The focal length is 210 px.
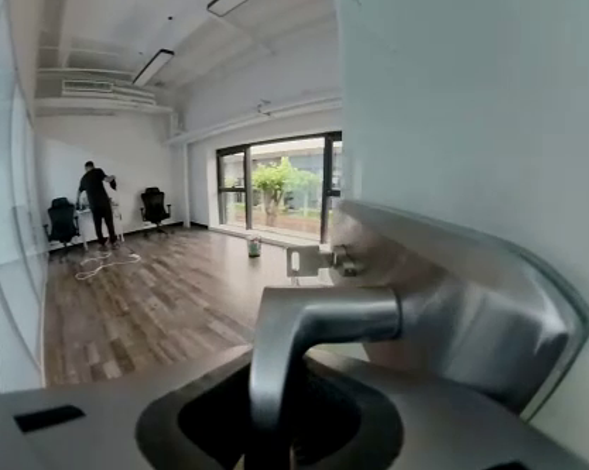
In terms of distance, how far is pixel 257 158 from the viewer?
412.4 cm

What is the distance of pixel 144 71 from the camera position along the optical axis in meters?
2.366

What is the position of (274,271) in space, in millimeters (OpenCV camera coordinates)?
(-254, 478, 2729)

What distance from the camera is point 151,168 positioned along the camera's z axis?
14.838 ft

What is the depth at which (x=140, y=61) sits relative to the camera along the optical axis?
275.8cm

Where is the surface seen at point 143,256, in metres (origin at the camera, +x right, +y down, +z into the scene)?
(-2.519, 0.347, 3.034)

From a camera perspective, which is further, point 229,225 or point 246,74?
point 229,225

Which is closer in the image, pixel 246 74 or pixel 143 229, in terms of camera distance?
pixel 246 74

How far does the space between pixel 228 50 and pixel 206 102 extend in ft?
4.397

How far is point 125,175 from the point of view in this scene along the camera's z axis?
13.219 feet

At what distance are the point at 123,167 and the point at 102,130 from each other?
1.012 meters

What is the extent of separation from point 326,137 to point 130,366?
3.594 meters

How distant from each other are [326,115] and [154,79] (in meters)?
3.792

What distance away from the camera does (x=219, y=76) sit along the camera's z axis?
140.43 inches

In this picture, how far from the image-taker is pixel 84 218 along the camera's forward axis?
3143 millimetres

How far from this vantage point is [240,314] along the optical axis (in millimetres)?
1798

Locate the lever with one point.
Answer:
(300, 323)

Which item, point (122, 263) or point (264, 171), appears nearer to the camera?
point (122, 263)
